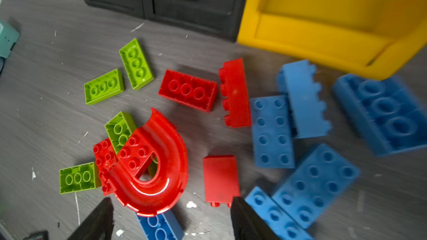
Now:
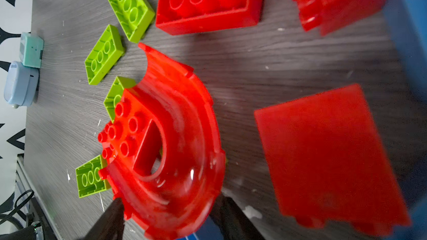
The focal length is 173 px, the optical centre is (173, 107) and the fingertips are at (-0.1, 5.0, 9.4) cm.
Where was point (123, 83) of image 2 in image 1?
[125, 117]
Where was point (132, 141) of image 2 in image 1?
[137, 161]
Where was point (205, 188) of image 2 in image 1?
[176, 190]
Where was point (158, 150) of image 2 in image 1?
[147, 167]
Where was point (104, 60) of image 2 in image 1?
[105, 90]
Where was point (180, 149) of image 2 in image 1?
[166, 169]
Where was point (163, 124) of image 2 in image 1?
[159, 155]
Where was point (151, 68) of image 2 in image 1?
[153, 120]
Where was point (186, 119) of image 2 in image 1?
[170, 153]
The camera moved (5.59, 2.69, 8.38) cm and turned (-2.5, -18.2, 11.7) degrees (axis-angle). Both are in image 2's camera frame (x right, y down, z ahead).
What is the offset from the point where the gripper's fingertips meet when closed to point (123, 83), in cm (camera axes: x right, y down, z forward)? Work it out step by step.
In image 1: (125, 117)
Lens distortion: small
Without the rotation = (125, 117) rotated by (2.5, 18.2, -11.7) degrees = (183, 113)
Disparity in x = 183 - 123 = 60 px
Pixels from centre = 183 - 173 = 10 px
Depth = (focal length · move right - pixels from centre · move ahead) / disparity = (173 · 5.59 - 10 · 8.38) / 60 = (967.07 - 83.8) / 60 = 883.27 / 60 = 14.7 cm
Right of the camera = (x - centre x) · depth / focal length = (123 - 173) · 14.7 / 173 = -4.2 cm
Down from the camera = (y - centre y) · depth / focal length = (83 - 107) · 14.7 / 173 = -2.0 cm
Offset = (right, down, depth) - fingertips = (-4.2, -2.0, 14.7) - (-0.1, 5.0, 9.4) = (-4.1, -7.0, 5.3) cm
Is that point where the fingertips would close? no
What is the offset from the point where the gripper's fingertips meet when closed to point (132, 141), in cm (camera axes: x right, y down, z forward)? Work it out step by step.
In image 1: (137, 161)
Lens distortion: small
Without the rotation = (137, 161) rotated by (2.5, 18.2, -11.7) degrees = (203, 153)
Disparity in x = 203 - 132 = 71 px
Pixels from centre = 203 - 173 = 30 px
Depth = (focal length · move right - pixels from centre · move ahead) / disparity = (173 · 5.59 - 30 · 8.38) / 71 = (967.07 - 251.4) / 71 = 715.67 / 71 = 10.1 cm
Right of the camera ≈ -2.4 cm
Down from the camera ≈ 1.8 cm
Offset = (right, down, depth) - fingertips = (-2.4, 1.8, 10.1) - (-0.1, 5.0, 9.4) = (-2.3, -3.2, 0.7) cm
Is that point where the fingertips would close? no
